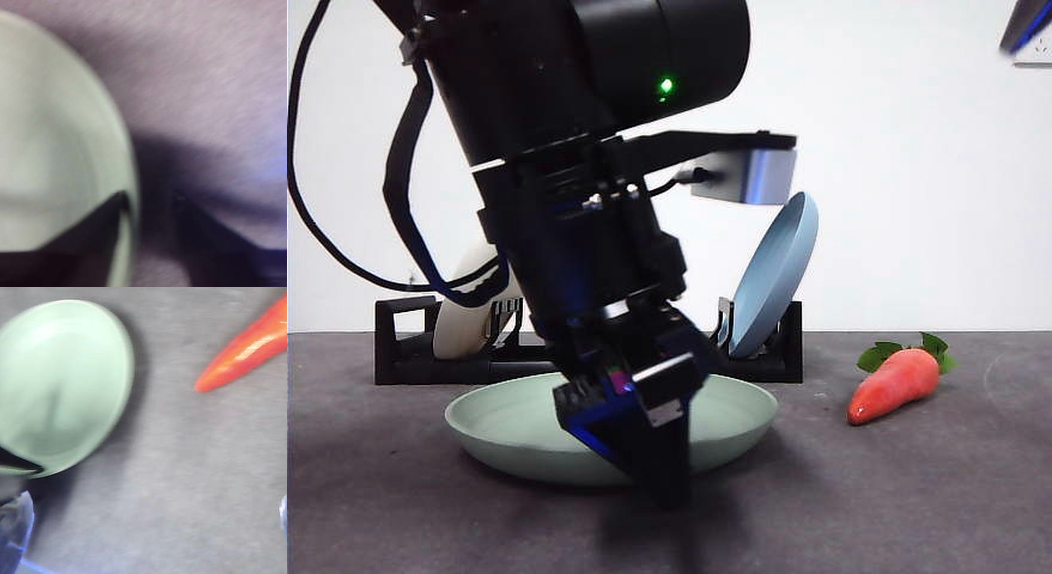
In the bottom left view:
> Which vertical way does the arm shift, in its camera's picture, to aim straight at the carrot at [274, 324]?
up
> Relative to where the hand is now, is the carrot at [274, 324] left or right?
right
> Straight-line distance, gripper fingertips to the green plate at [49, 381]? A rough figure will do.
32 centimeters
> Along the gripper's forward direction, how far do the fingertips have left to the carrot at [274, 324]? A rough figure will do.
21 centimeters
